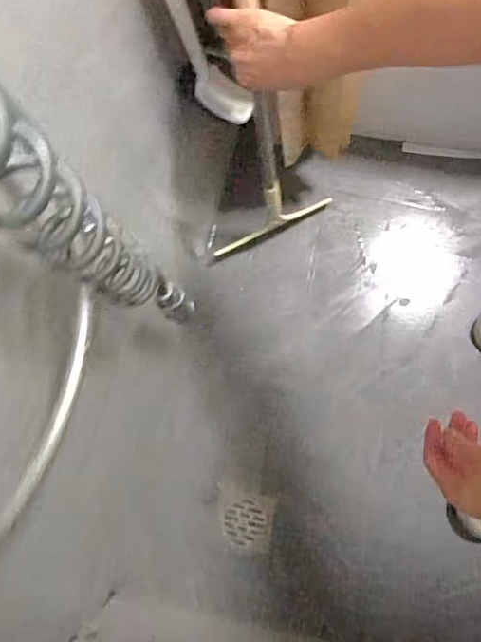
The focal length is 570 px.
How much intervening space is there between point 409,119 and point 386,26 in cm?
74.0

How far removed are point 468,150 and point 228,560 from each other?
0.88m

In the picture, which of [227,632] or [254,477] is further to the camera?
[254,477]

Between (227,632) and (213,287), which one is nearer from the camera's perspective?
(227,632)

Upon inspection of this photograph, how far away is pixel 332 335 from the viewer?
1.13 metres

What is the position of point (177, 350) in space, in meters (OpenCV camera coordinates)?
(-0.106, 0.044, 1.087)

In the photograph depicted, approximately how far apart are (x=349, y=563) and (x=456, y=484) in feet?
2.05

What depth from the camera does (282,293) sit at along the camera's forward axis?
1.12 metres

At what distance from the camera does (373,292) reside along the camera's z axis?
3.649 ft

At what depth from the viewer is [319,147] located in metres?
1.10

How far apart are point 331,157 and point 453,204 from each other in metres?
0.27

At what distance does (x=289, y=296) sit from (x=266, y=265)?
7.8 cm

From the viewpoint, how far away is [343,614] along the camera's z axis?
1026 mm

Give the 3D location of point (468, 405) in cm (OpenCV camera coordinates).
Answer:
(44.4, 15.7, 109.0)

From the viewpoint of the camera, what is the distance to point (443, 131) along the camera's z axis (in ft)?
3.48

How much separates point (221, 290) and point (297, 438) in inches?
12.21

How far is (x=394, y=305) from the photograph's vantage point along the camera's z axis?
3.646 feet

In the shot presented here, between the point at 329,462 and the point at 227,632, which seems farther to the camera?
the point at 329,462

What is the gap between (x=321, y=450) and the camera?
1.10 meters

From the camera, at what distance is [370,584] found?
1.04 metres

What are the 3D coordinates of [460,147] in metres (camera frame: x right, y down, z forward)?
(0.450, -0.352, 1.066)
